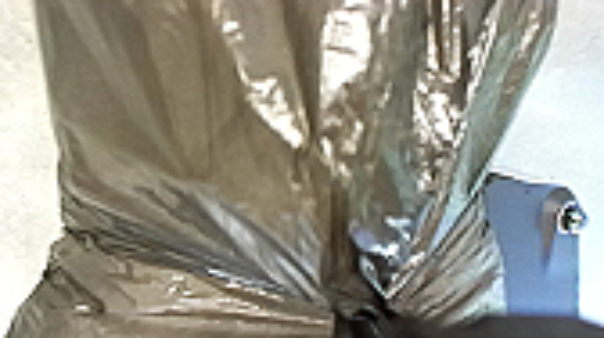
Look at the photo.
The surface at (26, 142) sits 20.2 inches from the camera.
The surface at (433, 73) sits 5.2 inches from the camera.
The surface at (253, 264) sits 5.3 inches from the camera.
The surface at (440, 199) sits 5.3 inches from the camera.
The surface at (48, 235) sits 21.0 inches from the camera.
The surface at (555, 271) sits 21.0 inches from the camera.
